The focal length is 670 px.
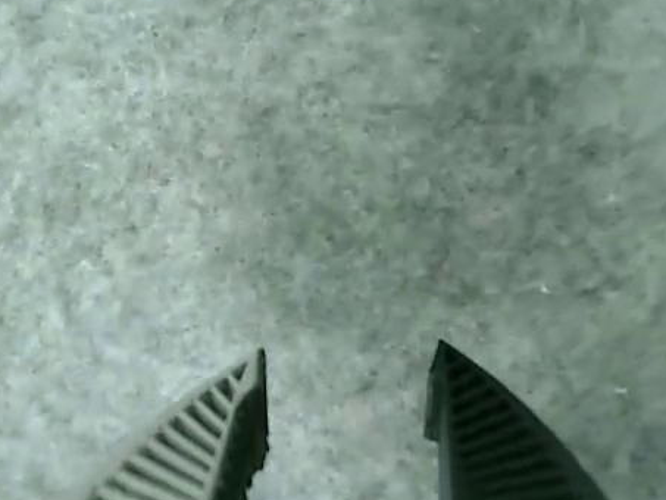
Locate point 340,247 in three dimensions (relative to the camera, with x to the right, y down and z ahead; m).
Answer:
(0.001, 0.000, 0.123)

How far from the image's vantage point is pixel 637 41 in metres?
0.12

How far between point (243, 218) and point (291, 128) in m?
0.02

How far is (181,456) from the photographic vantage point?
0.305ft

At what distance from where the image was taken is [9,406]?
128 millimetres

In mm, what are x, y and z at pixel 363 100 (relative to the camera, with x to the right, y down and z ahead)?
(6, -27, 119)

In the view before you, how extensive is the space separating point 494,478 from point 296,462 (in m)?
0.05

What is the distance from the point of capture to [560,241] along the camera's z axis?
4.83 inches

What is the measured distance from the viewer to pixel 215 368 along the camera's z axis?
0.415 ft

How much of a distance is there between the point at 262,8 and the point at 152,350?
66mm

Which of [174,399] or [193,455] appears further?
[174,399]

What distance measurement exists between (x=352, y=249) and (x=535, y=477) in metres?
0.05

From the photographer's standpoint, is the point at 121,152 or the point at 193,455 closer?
the point at 193,455

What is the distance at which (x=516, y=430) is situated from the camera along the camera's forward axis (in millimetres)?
99

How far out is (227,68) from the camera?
4.71 inches

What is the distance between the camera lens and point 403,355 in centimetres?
12.6

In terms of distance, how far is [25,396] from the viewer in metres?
0.13

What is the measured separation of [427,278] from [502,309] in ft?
0.05

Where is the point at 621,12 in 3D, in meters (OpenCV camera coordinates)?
(0.049, -0.041, 0.115)

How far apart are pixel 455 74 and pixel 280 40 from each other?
0.03 meters

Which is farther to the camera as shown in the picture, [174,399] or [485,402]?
[174,399]
